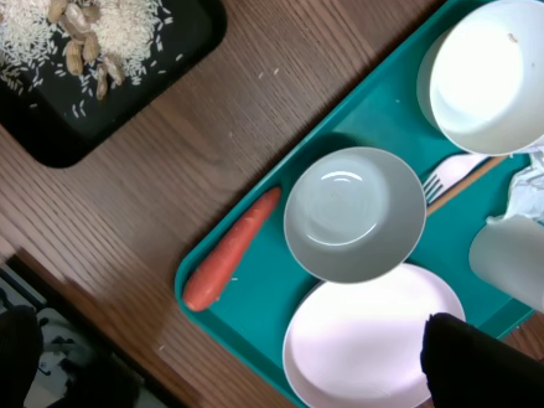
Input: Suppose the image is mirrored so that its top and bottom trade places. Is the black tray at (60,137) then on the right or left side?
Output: Left
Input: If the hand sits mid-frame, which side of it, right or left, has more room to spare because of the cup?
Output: Left
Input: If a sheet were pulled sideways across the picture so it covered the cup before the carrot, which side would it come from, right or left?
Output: Right
